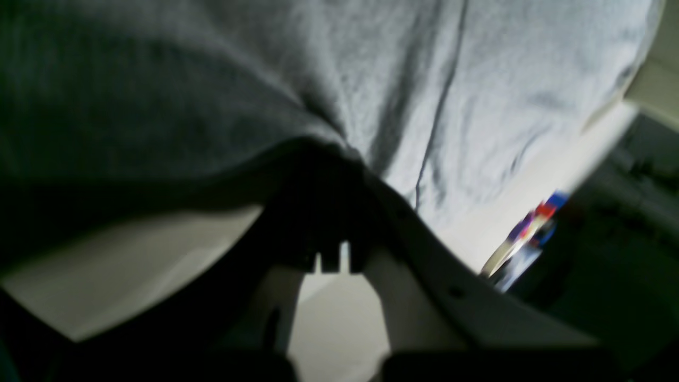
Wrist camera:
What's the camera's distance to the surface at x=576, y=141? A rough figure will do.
Maybe 37 centimetres.
